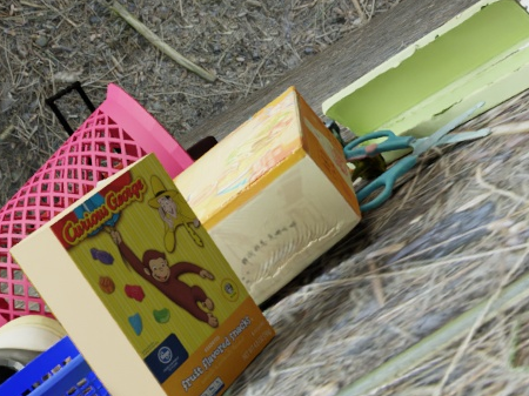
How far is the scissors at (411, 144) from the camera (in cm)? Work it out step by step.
Edge pixels: (343, 149), (483, 107)
True size across the line of sight ≈ 10.7 cm
Size in the image = sqrt((483 - 343)^2 + (149 - 107)^2) = 146 px
Focal length ≈ 1080 px
Distance from the camera = focal length * true size / size in the image = 1080 * 10.7 / 146 = 79.2 cm
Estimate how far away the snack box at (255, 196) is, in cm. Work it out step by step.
Edge pixels: (216, 245), (341, 146)
True size across the line of sight ≈ 11.3 cm
Size in the image = sqrt((341 - 216)^2 + (245 - 146)^2) = 159 px
Distance from the camera = focal length * true size / size in the image = 1080 * 11.3 / 159 = 76.8 cm
